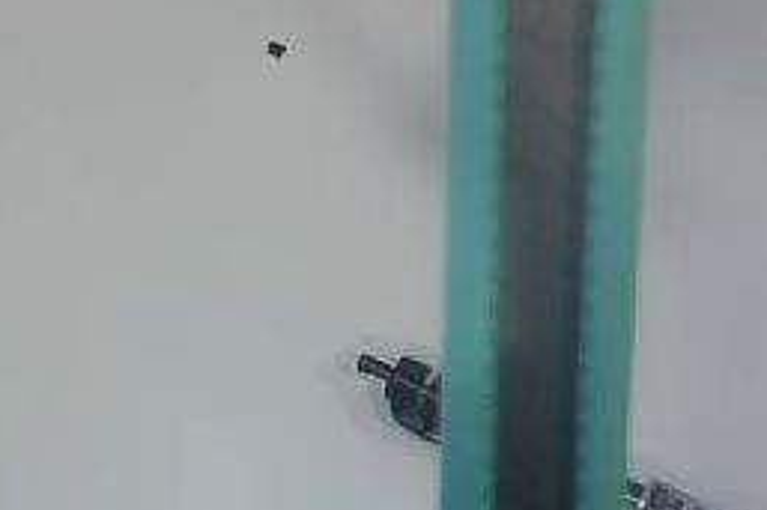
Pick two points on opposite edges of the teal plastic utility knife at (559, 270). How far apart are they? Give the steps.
Real size ≈ 1.4 cm
Edge pixels: (447, 268), (635, 272)
Size in pixels = sqrt((635 - 447)^2 + (272 - 268)^2) = 188 px
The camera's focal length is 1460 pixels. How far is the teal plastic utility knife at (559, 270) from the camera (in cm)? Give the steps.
Depth = focal length * real size / size in pixels = 1460 * 1.4 / 188 = 10.9 cm
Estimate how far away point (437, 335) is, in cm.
35.6
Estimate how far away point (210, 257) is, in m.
0.36
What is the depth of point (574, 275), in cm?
10.6
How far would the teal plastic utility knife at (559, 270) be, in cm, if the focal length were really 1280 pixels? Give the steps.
Depth = focal length * real size / size in pixels = 1280 * 1.4 / 188 = 9.5 cm
